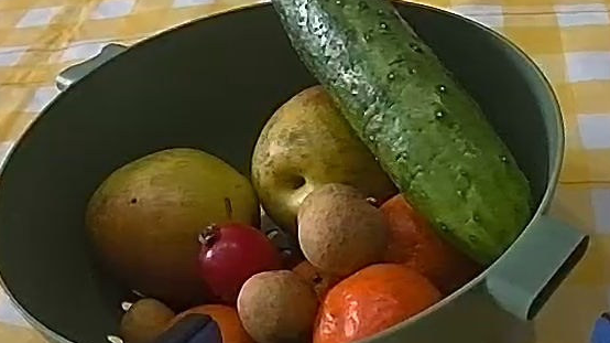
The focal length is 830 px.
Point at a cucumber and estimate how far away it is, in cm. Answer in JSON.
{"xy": [416, 119], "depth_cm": 27.1}
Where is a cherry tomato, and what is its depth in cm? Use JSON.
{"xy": [233, 249], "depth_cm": 27.5}
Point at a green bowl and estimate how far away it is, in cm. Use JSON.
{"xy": [203, 85], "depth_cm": 35.0}
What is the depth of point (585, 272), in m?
0.320
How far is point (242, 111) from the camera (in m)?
0.358
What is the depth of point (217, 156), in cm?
35.3
